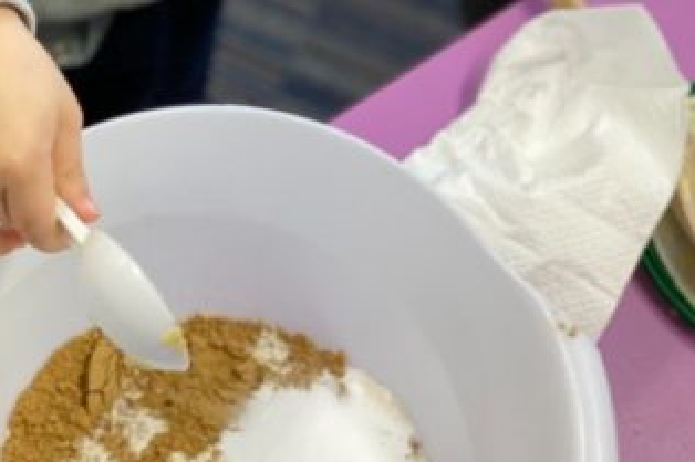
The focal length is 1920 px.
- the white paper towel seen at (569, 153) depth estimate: 823 mm.
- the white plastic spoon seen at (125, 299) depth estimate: 717 mm.
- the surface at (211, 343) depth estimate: 837 mm.
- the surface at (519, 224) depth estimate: 811 mm.
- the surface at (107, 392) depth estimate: 815 mm.
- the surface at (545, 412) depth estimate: 736 mm.
